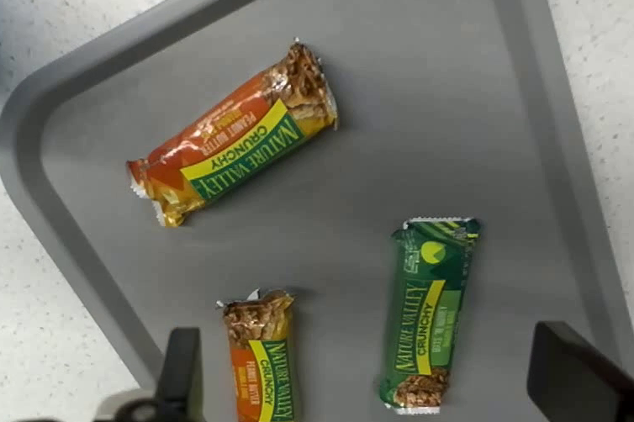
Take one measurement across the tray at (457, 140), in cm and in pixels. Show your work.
Physical size ≈ 33.9 cm
Opposite edges: (37, 236), (606, 234)
Apparent size = √((606 - 37)² + (236 - 234)²) = 569 px
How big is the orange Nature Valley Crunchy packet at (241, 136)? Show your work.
Physical size ≈ 11.6 cm
Opposite edges: (152, 200), (324, 77)
Apparent size = √((324 - 152)² + (200 - 77)²) = 211 px
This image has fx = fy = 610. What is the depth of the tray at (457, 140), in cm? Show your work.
Depth = focal length · physical size / apparent size = 610 · 33.9 / 569 = 36.3 cm
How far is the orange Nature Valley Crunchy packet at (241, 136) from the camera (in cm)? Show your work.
Depth = focal length · physical size / apparent size = 610 · 11.6 / 211 = 33.5 cm
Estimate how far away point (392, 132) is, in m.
0.35
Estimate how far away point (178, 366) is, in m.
0.14
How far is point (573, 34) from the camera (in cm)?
32.9
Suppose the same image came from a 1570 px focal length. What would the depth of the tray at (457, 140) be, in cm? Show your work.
Depth = focal length · physical size / apparent size = 1570 · 33.9 / 569 = 93.5 cm
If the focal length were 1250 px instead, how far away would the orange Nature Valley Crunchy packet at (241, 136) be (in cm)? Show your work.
Depth = focal length · physical size / apparent size = 1250 · 11.6 / 211 = 68.7 cm
